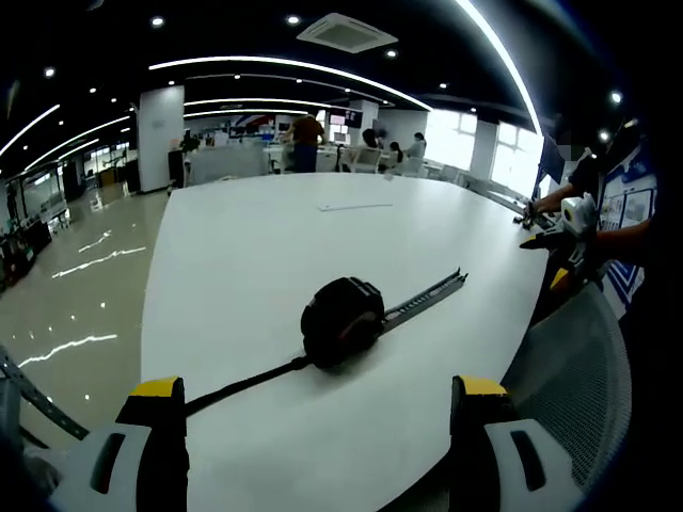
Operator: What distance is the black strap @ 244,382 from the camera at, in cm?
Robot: 19.7 cm
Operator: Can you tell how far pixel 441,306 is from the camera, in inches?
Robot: 12.6 in
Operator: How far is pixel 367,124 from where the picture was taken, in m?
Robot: 5.868 m
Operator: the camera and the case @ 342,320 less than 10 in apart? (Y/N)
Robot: Y
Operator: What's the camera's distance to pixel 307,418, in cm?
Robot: 17.4 cm
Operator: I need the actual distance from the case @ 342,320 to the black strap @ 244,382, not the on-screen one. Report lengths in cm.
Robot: 11.8 cm
